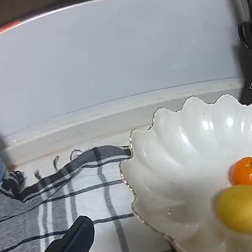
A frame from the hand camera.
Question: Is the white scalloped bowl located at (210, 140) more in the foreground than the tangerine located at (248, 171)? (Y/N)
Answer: N

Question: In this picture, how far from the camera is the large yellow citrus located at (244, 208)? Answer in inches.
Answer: Looking through the camera, the large yellow citrus located at (244, 208) is about 6.4 inches away.

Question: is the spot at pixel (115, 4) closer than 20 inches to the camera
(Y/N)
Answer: Y

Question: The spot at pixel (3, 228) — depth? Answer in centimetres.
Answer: Along the camera's viewing axis, the spot at pixel (3, 228) is 25.4 centimetres out.

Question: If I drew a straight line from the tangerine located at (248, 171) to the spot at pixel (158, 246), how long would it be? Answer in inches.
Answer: The estimated distance from the spot at pixel (158, 246) to the tangerine located at (248, 171) is 5.5 inches.

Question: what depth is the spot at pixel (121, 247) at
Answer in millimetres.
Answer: The depth of the spot at pixel (121, 247) is 209 millimetres.

